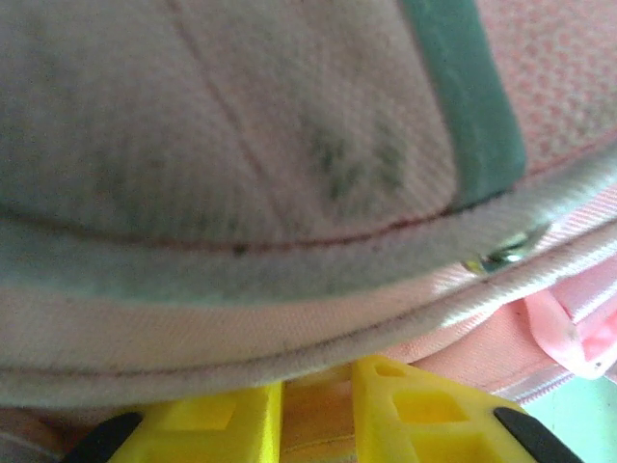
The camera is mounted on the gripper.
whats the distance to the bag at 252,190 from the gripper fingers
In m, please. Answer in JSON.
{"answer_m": 0.057}
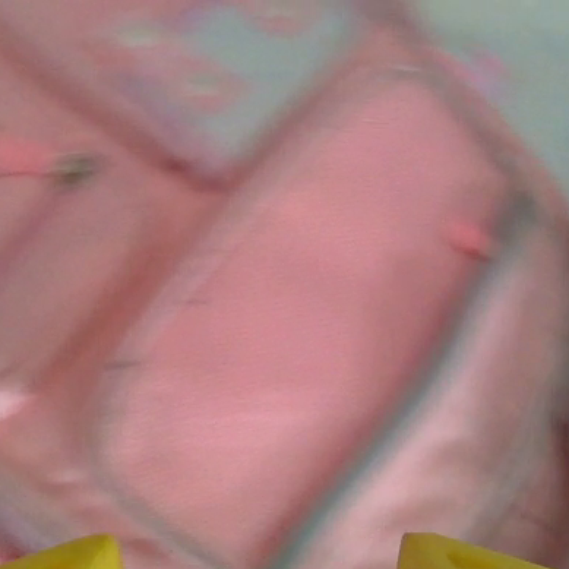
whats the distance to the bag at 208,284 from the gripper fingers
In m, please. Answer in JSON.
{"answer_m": 0.124}
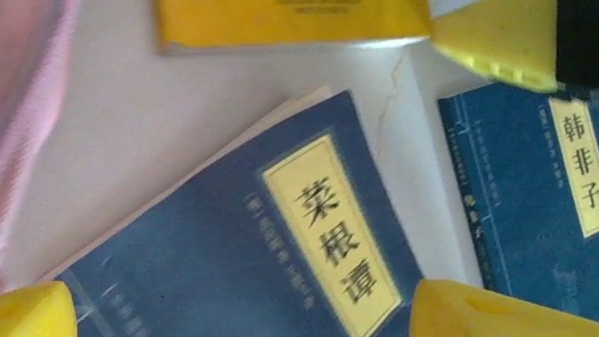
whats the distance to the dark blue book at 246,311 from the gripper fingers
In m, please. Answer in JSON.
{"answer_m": 0.114}
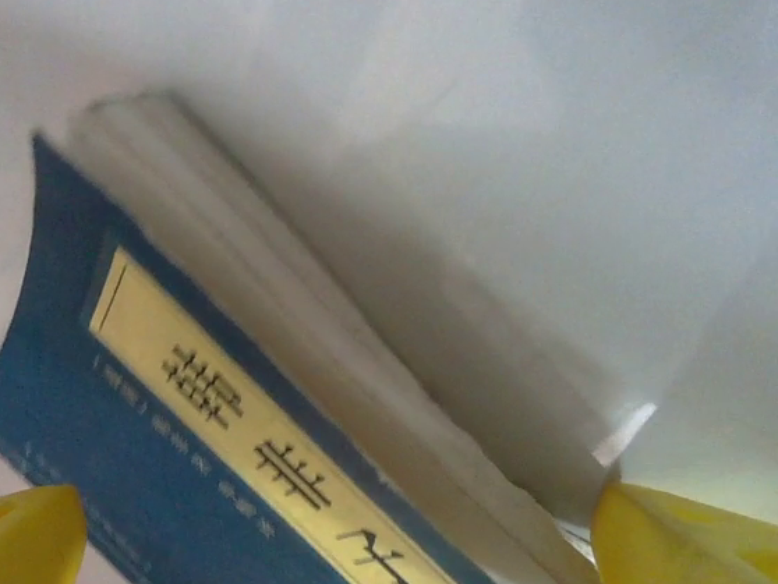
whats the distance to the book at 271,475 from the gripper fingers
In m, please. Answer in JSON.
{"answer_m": 0.014}
